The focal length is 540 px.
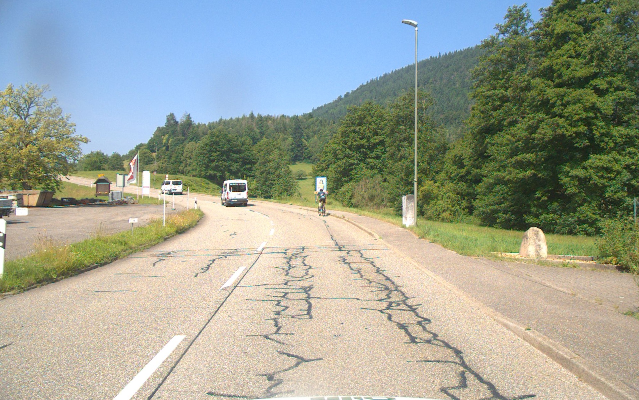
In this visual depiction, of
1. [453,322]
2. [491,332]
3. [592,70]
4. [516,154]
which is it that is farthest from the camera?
[516,154]

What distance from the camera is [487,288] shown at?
27.1ft

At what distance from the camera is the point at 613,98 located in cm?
3921

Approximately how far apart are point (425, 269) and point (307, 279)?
2.50 metres

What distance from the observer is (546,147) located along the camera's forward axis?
42298mm

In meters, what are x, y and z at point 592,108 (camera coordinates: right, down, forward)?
(19.75, -6.22, 39.61)

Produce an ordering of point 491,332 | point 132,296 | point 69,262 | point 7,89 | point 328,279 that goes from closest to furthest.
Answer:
point 491,332
point 132,296
point 328,279
point 69,262
point 7,89

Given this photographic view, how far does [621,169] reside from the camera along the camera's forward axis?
41334mm

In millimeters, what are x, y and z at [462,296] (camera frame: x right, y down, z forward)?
(2020, 1390, 7867)

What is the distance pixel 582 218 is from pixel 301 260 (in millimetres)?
35946

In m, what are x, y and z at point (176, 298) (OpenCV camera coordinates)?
(-2.27, 1.47, 8.20)

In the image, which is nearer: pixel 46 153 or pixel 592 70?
pixel 592 70

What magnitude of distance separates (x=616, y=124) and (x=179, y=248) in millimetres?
36715

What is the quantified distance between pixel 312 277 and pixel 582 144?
130 feet

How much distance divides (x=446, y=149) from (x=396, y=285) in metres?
69.2

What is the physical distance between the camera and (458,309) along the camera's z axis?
6.98m

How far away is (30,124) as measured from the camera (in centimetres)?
5184

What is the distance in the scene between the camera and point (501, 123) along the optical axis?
182 feet

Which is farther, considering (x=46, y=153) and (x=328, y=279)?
(x=46, y=153)

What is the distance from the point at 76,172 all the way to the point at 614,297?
54274 mm

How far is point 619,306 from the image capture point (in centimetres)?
725

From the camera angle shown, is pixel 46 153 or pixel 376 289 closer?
pixel 376 289

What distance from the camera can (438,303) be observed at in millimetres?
7418
